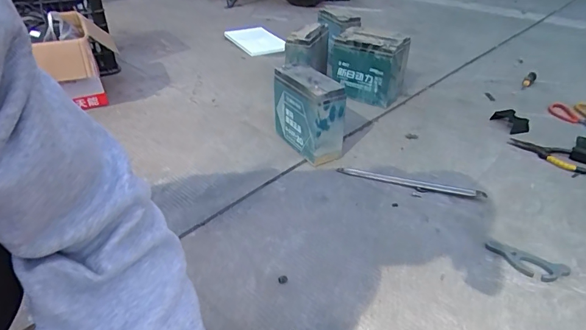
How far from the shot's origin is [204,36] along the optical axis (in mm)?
1607

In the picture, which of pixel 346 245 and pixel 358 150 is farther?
pixel 358 150

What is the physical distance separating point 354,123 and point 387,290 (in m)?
0.499

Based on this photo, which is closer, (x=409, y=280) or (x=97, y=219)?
(x=97, y=219)

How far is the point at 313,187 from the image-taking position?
0.786 m

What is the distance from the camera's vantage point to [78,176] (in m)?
0.237

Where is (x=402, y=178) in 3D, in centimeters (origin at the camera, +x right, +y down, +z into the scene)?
(22.5, 2.7, 80.9)

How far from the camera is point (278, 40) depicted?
1422mm

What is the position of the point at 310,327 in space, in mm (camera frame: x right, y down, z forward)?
(24, 221, 535)

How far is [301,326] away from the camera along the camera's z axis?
1.764ft

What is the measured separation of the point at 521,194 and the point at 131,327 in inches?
29.70

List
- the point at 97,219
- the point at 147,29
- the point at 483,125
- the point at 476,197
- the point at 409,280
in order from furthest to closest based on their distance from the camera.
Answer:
the point at 147,29 → the point at 483,125 → the point at 476,197 → the point at 409,280 → the point at 97,219

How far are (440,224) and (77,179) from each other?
61.9 cm

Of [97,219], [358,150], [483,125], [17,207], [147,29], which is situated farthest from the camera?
[147,29]

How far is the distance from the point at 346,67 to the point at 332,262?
0.603m

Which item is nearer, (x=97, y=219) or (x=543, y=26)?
(x=97, y=219)

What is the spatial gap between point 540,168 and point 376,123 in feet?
1.214

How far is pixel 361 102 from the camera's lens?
106.4 centimetres

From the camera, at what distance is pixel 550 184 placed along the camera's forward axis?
2.636 ft

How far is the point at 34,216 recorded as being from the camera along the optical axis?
21.5 cm

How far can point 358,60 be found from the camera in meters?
1.030

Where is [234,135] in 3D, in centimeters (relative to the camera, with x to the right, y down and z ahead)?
(-14.1, -7.1, 94.8)

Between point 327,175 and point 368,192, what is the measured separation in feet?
0.312
